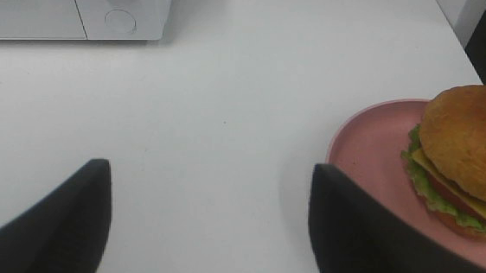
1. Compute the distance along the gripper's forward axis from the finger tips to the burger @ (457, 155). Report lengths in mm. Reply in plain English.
The approach-axis offset between the TCP and the burger @ (457, 155) is 168 millimeters.
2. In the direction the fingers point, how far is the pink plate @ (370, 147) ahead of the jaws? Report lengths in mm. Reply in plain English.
Projected onto the approach axis, the distance from the fingertips to the pink plate @ (370, 147) comes to 265 millimeters.
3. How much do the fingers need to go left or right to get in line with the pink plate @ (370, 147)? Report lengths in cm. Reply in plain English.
The side-to-side move that centers the gripper on the pink plate @ (370, 147) is 14.8 centimeters right.
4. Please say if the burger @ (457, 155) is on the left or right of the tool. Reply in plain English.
The burger @ (457, 155) is positioned to the gripper's right.
